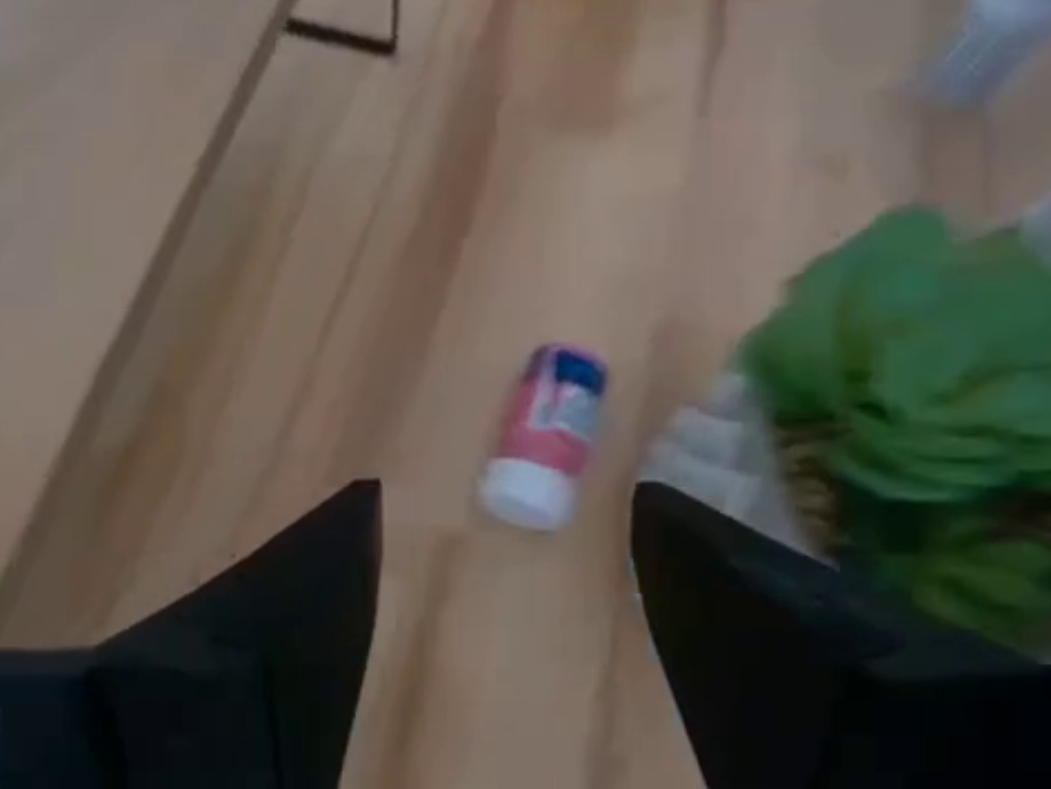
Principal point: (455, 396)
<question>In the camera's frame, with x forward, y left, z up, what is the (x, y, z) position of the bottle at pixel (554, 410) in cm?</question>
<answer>(30.5, -4.3, -0.6)</answer>
